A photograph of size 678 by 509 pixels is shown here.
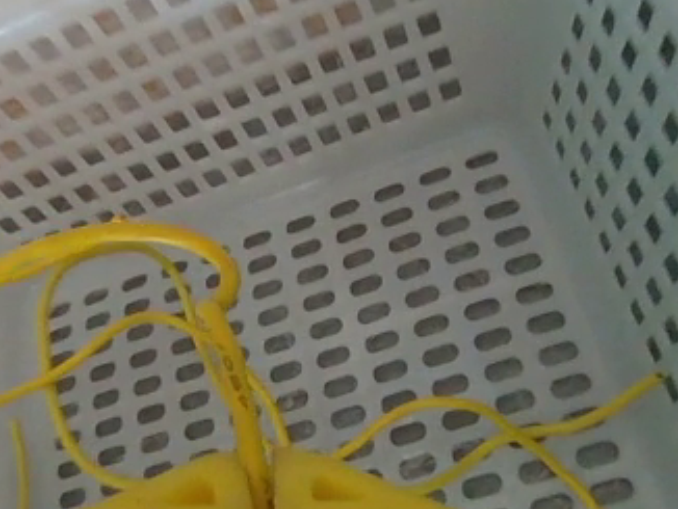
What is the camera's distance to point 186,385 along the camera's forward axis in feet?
0.867

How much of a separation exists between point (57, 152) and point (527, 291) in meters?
0.152

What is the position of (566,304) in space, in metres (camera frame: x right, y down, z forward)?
(0.065, 0.014, 0.241)

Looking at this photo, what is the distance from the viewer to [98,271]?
289mm

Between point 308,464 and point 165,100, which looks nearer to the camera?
point 308,464

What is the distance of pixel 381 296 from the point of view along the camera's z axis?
0.844ft

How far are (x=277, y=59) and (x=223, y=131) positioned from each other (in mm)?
33

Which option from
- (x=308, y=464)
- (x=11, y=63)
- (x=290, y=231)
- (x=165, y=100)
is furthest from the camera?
(x=290, y=231)

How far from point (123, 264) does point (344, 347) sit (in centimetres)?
8.8

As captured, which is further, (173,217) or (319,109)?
(173,217)

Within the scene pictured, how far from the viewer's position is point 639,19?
6.90 inches

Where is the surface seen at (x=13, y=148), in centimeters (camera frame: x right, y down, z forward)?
(-10.3, -3.3, 24.8)

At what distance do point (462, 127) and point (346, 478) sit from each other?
197mm

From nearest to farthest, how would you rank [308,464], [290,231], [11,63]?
[308,464], [11,63], [290,231]

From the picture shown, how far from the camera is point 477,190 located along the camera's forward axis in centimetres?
26.3

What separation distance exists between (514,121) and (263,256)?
3.65 inches

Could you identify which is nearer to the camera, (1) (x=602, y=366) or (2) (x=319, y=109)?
(1) (x=602, y=366)

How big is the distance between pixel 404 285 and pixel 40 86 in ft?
0.413

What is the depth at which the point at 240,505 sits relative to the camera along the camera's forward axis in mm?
78

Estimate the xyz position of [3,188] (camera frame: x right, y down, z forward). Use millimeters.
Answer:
(-111, -22, 260)

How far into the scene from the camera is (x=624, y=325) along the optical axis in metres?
0.228

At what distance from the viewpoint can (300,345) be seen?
259 millimetres

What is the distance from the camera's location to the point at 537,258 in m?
0.251
